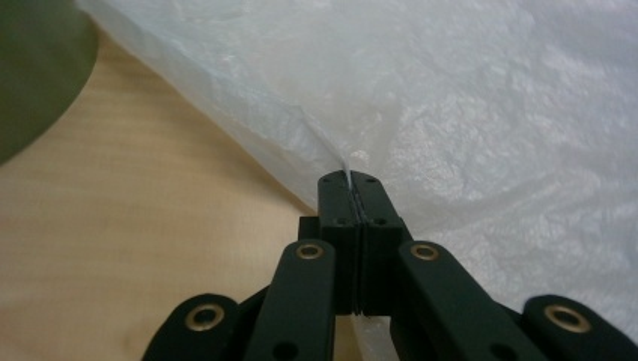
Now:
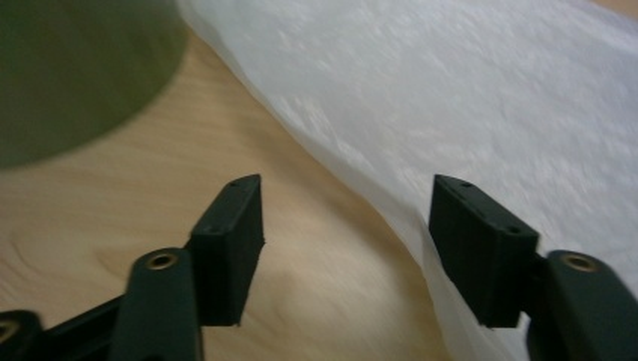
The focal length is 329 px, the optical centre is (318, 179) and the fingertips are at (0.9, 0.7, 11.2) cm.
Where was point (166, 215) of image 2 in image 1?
[63, 260]
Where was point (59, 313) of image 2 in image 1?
out of view
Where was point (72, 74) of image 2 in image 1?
out of view
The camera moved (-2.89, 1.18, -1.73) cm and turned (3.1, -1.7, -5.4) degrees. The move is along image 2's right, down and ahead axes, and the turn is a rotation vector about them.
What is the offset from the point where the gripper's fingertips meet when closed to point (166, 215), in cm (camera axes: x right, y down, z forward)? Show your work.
In image 1: (63, 260)
Lens distortion: small
Corrected for the turn = (63, 260) rotated by (-3.1, 1.7, 5.4) degrees = (68, 253)
Shift in x = 68 - 166 = -98 px
Pixels from centre = 68 - 318 = -250 px
Depth = (focal length · move right - pixels from centre · move ahead) / shift = (329 · (-2.89) - (-250) · (-1.73)) / (-98) = (-950.81 - 432.5) / (-98) = -1383.31 / (-98) = 14.1 cm
Right of the camera = (x - centre x) · depth / focal length = (166 - 318) · 14.1 / 329 = -6.5 cm
Down from the camera = (y - centre y) · depth / focal length = (215 - 179) · 14.1 / 329 = 1.5 cm
From the fingertips = (right, down, depth) - fingertips = (-6.5, 1.5, 14.1) - (0.9, 0.7, 11.2) = (-7.4, 0.8, 2.9) cm
If I closed now, would that point be between the fingertips? no
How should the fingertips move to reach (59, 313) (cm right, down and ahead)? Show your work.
In image 1: out of view, so can't triangulate
Depth ≈ 11.7 cm
Right of the camera = (x - centre x) · depth / focal length = (59 - 318) · 11.7 / 329 = -9.2 cm
Down from the camera = (y - centre y) · depth / focal length = (313 - 179) · 11.7 / 329 = 4.8 cm
From the fingertips = (right, down, depth) - fingertips = (-9.2, 4.8, 11.7) - (0.9, 0.7, 11.2) = (-10.1, 4.1, 0.5) cm
If I closed now, would that point be between the fingertips? no
